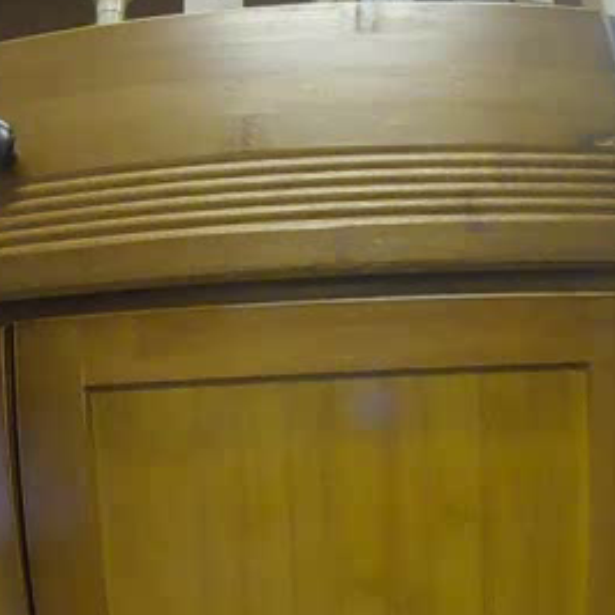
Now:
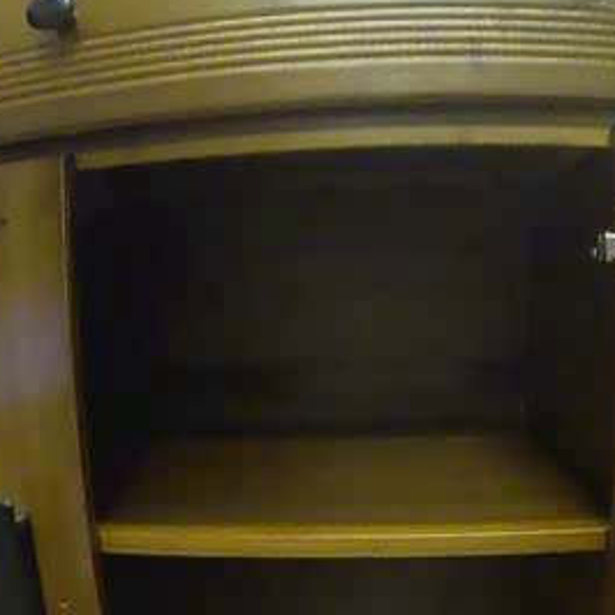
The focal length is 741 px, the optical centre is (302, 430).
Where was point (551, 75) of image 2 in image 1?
[553, 235]
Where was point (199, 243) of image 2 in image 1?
hidden
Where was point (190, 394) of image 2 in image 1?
hidden
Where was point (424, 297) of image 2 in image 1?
hidden
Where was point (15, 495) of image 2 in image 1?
out of view
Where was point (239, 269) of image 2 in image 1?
hidden
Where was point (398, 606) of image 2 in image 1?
out of view
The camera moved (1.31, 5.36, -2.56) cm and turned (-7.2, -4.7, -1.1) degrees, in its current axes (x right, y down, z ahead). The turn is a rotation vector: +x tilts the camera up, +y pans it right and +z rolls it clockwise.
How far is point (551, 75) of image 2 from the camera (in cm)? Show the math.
Same point in image 1: (553, 235)
Lens distortion: too large to triangulate
Depth by eye ≈ 25.7 cm
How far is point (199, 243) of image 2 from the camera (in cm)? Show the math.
Same point in image 1: hidden, so can't triangulate
Depth by eye ≈ 55.3 cm
